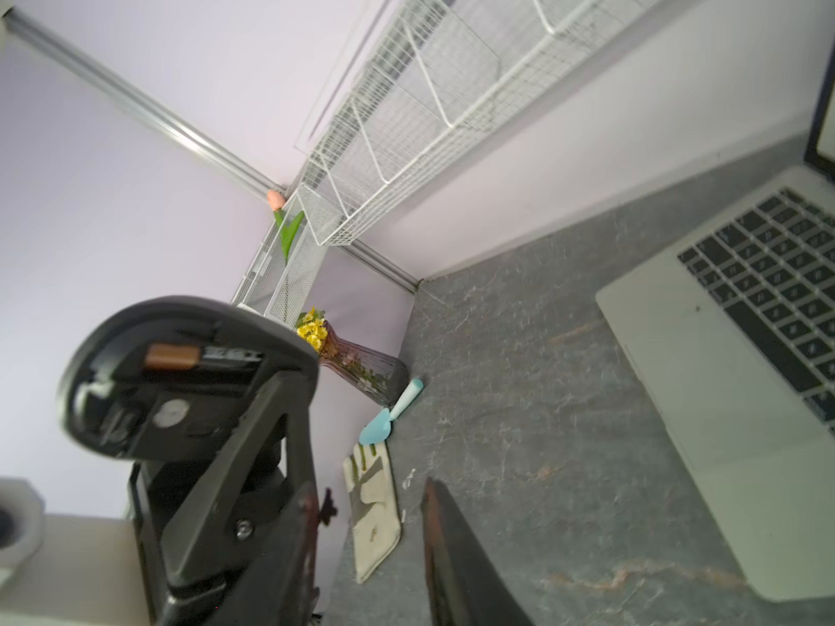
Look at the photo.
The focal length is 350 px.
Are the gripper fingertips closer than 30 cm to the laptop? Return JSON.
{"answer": false}
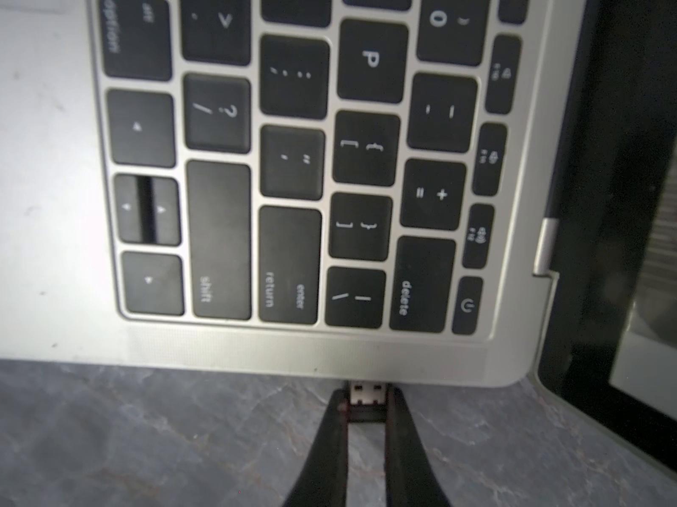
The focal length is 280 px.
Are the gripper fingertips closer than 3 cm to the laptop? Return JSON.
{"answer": false}
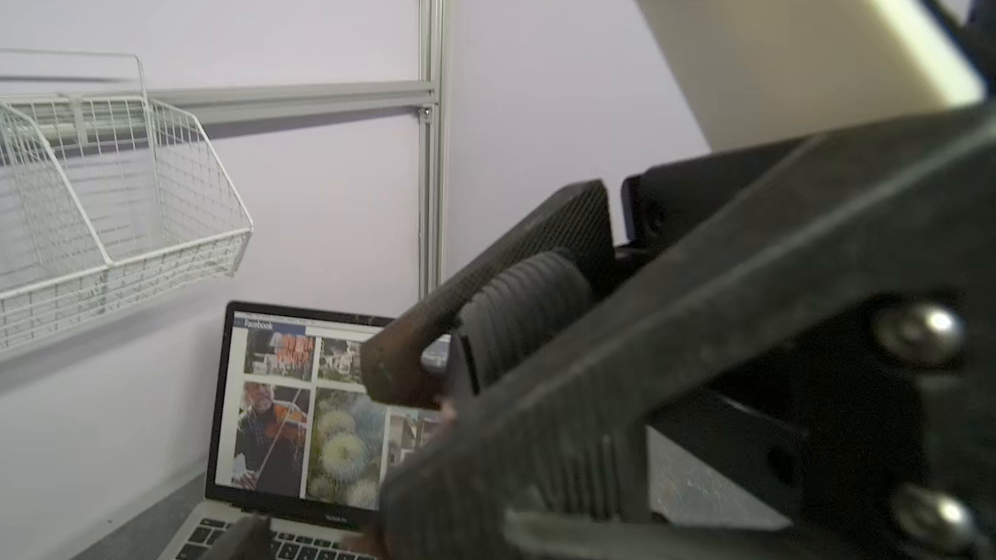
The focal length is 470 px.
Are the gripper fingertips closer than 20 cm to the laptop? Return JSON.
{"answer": false}
